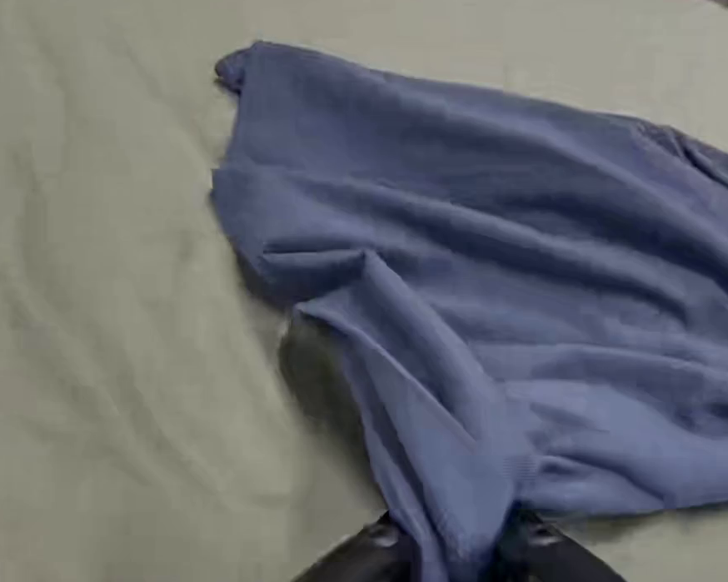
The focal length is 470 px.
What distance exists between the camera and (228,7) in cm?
36.8

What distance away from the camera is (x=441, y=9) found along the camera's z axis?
1.334 ft

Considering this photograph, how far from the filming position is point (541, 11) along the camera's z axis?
45.0cm

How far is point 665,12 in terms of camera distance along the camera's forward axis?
56.9 centimetres

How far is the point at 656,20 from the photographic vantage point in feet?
1.730

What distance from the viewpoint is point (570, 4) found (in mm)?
484

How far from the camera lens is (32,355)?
0.599ft
